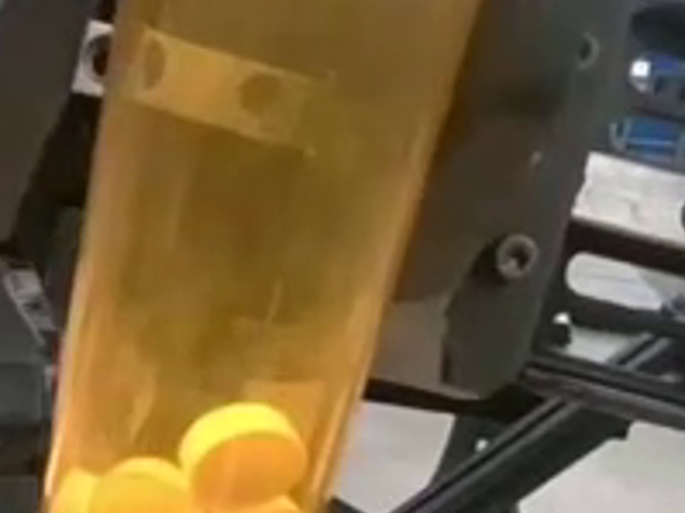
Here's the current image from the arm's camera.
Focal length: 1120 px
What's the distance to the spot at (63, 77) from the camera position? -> 7.9 centimeters
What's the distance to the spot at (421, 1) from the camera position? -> 7.4 centimeters
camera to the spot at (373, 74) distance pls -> 7.5 centimeters
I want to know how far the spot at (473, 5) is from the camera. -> 7.8 centimeters
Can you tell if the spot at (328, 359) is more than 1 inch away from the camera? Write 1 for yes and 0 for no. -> 1
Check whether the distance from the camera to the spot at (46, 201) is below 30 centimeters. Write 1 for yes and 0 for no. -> 1
